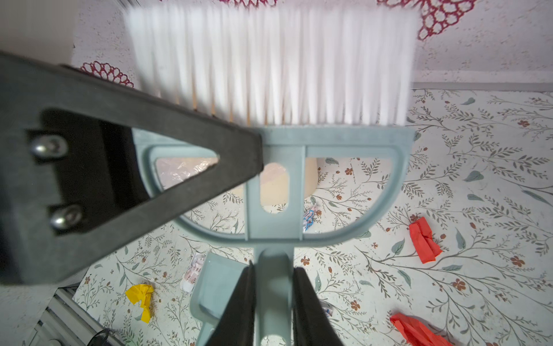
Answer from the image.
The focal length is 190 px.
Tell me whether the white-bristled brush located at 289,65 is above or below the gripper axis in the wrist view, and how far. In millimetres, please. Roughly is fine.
up: 87 millimetres
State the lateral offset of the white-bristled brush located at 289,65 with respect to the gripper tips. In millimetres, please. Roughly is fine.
right: 7 millimetres
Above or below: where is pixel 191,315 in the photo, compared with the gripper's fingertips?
below
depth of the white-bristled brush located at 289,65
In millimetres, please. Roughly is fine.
72 millimetres
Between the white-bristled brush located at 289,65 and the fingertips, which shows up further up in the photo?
the white-bristled brush located at 289,65
